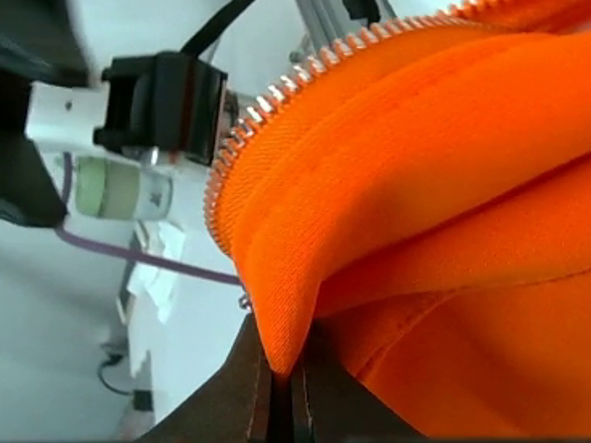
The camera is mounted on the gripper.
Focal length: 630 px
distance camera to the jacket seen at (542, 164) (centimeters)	12
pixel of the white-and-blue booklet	No white-and-blue booklet in this image
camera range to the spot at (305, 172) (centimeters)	11
